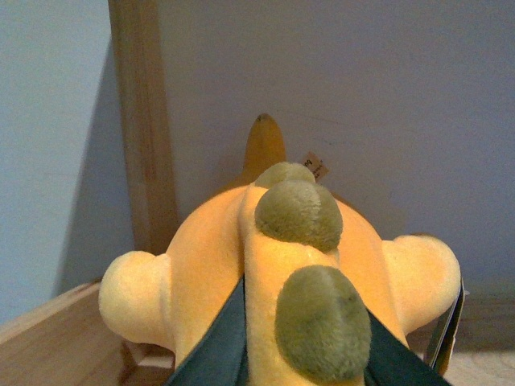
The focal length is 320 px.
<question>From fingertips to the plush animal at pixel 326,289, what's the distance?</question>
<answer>0.034 metres</answer>
